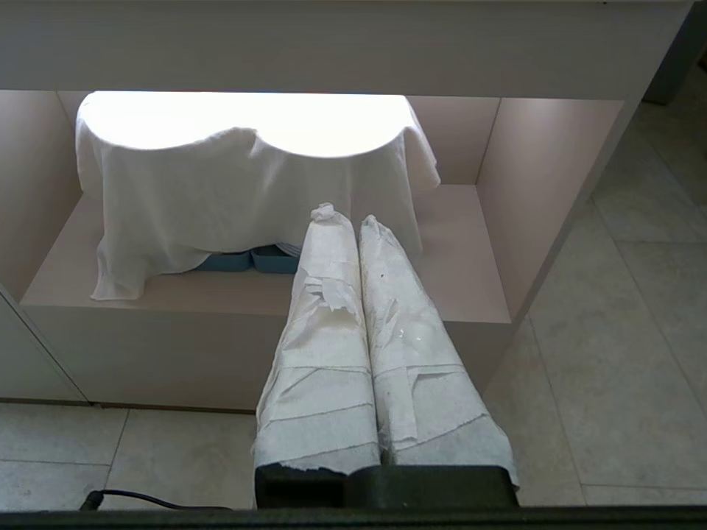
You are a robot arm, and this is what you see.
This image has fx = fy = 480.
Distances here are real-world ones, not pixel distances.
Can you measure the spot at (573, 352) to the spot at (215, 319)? about 3.0 feet
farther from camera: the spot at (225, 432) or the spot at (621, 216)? the spot at (621, 216)
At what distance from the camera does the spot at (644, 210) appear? about 5.1 feet
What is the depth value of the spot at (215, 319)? about 2.6 feet
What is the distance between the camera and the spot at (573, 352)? about 4.1 feet
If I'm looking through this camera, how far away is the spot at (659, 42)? about 1.5 feet
